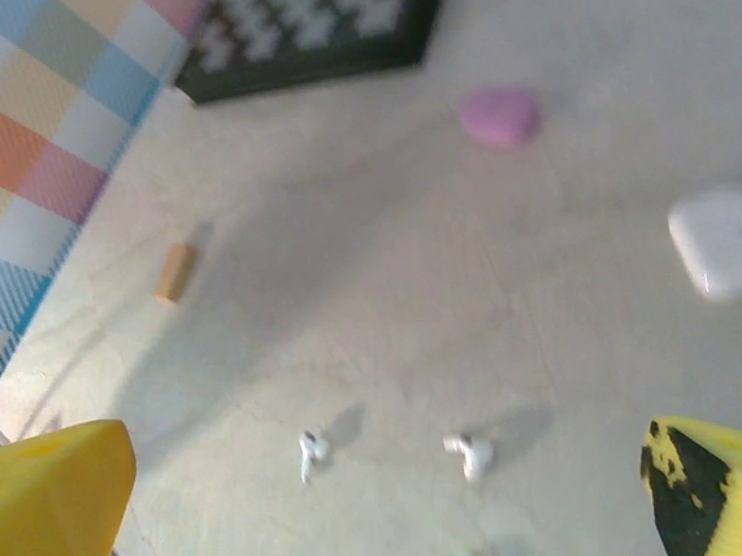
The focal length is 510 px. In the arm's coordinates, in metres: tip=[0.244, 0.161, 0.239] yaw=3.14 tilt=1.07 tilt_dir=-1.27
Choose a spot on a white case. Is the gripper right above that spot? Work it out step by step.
White case: at (730, 242)
Going straight down, the gripper lands at: (593, 514)
Gap right in the image ≈ 0.099 m
Gap up in the image ≈ 0.122 m
Image right, in the arm's axes = (cos(yaw), sin(yaw)) = (cos(3.14), sin(3.14)) = (-1.000, 0.002)
Image up, in the arm's axes = (-sin(yaw), cos(yaw)) = (-0.002, -1.000)
Move = gap right × image right + gap up × image up = 0.099 × (-1.000, 0.002) + 0.122 × (-0.002, -1.000) = (-0.099, -0.122) m
Target = tip + move = (0.244, 0.161) + (-0.099, -0.122) = (0.145, 0.039) m
Length of the move = √((-0.099)² + (-0.122)²) = 0.157 m
Lined up (within 0.02 m)? 0.157 ≥ 0.02, so no
